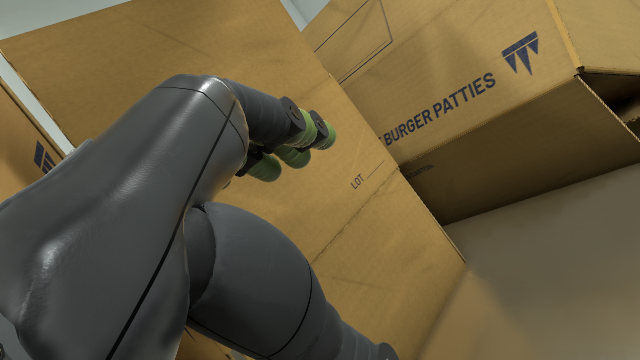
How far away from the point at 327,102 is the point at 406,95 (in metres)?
0.099

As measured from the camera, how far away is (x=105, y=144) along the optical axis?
0.332 ft

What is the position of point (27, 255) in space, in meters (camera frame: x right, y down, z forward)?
(-0.045, 0.012, 0.071)

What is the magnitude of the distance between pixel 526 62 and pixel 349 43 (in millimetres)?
192

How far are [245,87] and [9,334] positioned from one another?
10.6 cm

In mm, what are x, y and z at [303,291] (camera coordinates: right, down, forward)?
(-4, 27, 110)

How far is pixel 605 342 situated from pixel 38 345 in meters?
0.249

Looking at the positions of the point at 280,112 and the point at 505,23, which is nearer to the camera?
the point at 280,112

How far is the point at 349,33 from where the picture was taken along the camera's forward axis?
1.547 feet

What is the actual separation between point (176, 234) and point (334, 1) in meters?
0.448

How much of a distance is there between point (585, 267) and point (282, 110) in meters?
0.226

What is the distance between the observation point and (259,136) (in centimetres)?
16.5

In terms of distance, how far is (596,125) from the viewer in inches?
13.12

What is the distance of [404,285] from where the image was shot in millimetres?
335

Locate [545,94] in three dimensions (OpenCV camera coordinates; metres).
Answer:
(0.158, -0.060, 0.324)

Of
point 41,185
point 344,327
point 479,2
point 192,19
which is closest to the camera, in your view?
point 41,185

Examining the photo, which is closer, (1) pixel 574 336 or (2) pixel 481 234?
(1) pixel 574 336

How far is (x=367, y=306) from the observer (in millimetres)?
309

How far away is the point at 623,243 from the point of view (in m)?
0.282

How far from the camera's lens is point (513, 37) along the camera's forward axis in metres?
0.336

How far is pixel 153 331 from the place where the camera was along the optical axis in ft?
0.256

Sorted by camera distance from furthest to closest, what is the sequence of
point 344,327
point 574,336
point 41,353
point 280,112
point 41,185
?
point 574,336 > point 280,112 > point 344,327 > point 41,185 > point 41,353

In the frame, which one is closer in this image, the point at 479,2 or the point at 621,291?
the point at 621,291
